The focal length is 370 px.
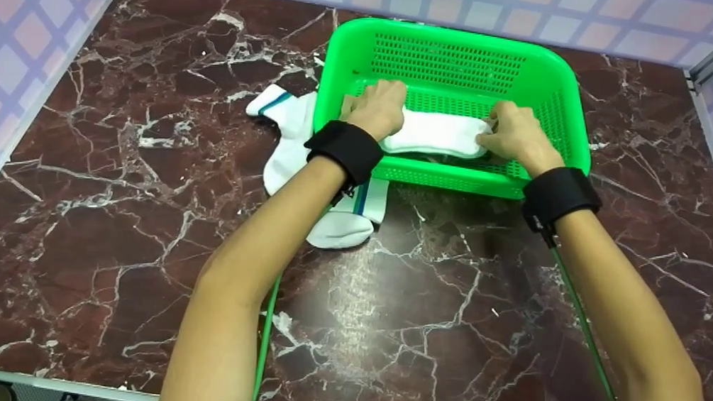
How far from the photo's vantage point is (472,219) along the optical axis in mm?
558

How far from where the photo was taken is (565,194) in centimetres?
40.9

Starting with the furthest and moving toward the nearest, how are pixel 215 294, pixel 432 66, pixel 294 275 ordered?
pixel 432 66
pixel 294 275
pixel 215 294

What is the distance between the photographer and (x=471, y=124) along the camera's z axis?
57.6 centimetres

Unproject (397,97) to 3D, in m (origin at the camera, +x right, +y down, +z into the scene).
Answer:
(0.051, -0.128, 0.468)

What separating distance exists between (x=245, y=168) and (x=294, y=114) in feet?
0.377

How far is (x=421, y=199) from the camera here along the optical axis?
56.4 cm

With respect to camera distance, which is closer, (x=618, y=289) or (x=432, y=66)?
(x=618, y=289)

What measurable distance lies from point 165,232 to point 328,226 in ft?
0.726

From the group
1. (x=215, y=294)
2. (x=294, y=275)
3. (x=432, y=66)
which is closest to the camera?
(x=215, y=294)

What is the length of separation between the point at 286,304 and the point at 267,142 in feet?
0.837

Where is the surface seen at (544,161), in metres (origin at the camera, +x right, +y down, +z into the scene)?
(0.217, -0.045, 0.435)

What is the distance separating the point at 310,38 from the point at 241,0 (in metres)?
0.159

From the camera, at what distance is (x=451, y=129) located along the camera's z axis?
56.8 cm

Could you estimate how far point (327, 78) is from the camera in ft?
1.743

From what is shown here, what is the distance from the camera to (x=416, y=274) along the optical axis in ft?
1.675

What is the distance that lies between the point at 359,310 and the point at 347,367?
6.9cm

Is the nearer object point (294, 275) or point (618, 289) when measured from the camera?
point (618, 289)

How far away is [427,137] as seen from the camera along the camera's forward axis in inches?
22.10

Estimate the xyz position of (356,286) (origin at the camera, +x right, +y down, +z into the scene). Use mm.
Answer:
(0, 115, 494)

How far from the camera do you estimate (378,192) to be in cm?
54.8

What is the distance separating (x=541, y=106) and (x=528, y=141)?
205mm
